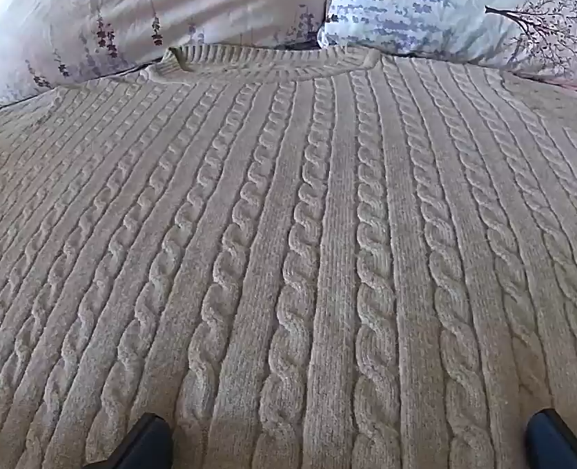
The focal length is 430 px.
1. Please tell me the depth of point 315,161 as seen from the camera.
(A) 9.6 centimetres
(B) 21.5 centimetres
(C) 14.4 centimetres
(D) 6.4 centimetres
B
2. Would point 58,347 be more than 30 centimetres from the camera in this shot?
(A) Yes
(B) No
B
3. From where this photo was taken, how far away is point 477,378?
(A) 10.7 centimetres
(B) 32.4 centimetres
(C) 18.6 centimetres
A
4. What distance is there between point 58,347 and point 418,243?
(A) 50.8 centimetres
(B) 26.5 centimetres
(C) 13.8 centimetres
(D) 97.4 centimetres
C
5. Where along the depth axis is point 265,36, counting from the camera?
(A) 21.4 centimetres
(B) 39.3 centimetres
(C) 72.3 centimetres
B
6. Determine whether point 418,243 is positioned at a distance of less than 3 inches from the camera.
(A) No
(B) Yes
A
